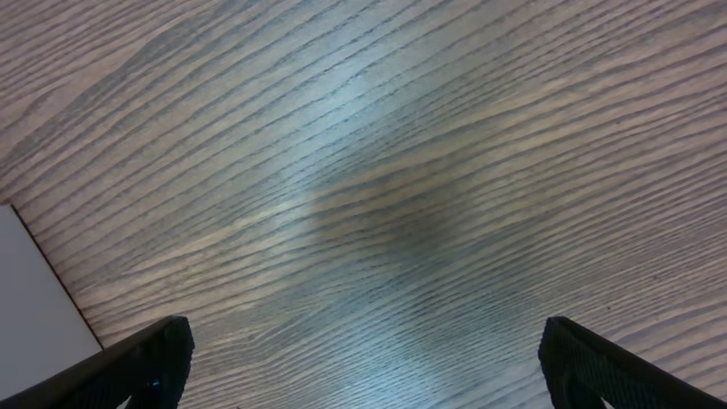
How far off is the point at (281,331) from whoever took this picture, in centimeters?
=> The point at (281,331) sits about 24.3cm away.
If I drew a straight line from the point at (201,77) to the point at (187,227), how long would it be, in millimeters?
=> I get 93mm.
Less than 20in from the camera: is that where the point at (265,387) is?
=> Yes.
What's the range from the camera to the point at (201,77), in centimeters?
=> Close to 21.8cm.
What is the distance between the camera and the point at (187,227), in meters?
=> Roughly 0.233m from the viewpoint.
